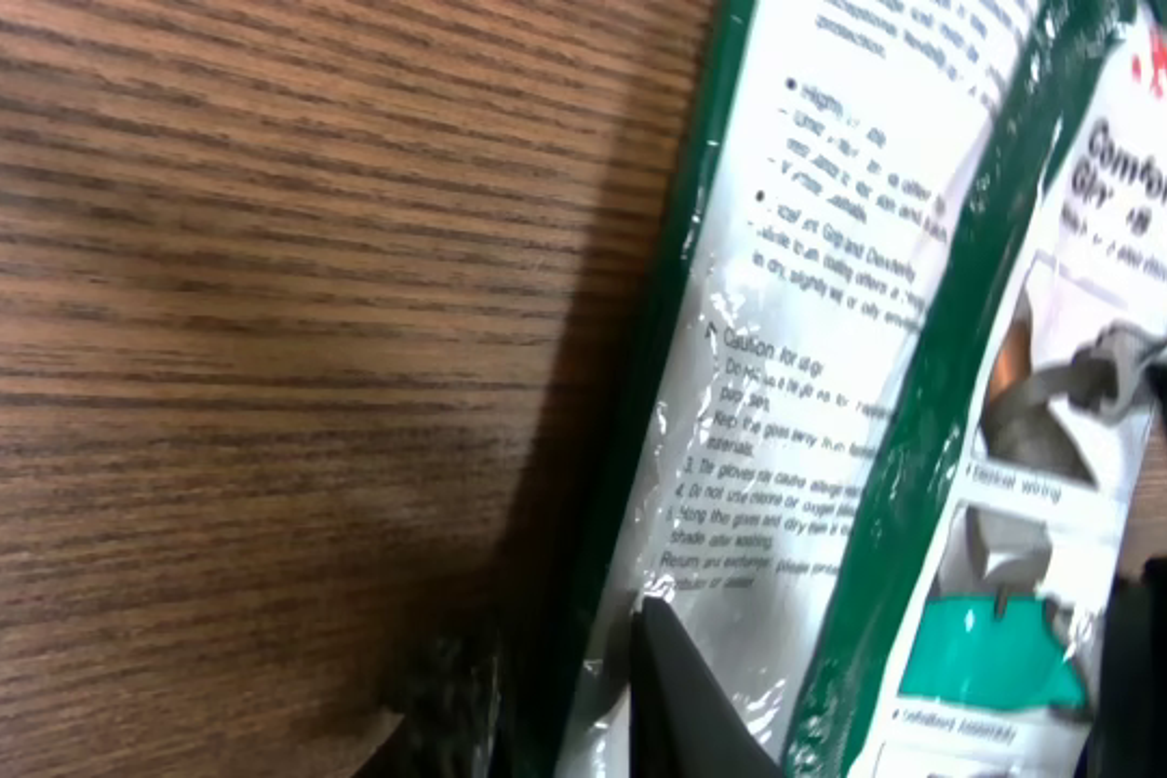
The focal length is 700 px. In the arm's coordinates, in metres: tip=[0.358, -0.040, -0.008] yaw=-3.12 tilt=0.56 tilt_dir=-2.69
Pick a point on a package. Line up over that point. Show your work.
Package: pixel (951, 688)
Spot straight below the gripper: (569, 639)
Offset right in the image ≈ 0.081 m
Offset up in the image ≈ -0.032 m
Image right, in the arm's axes = (cos(yaw), sin(yaw)) = (cos(-3.12), sin(-3.12)) = (-1.000, -0.022)
Image up, in the arm's axes = (-sin(yaw), cos(yaw)) = (0.022, -1.000)
Move = offset right · image right + offset up · image up = 0.081 · (-1.000, -0.022) + (-0.032) · (0.022, -1.000) = (-0.082, 0.030) m
Target = tip + move = (0.358, -0.040) + (-0.082, 0.030) = (0.276, -0.010) m
Length of the move = √((-0.082)² + 0.030²) = 0.087 m
Already lined up (within 0.02 m)? 0.087 ≥ 0.02, so no
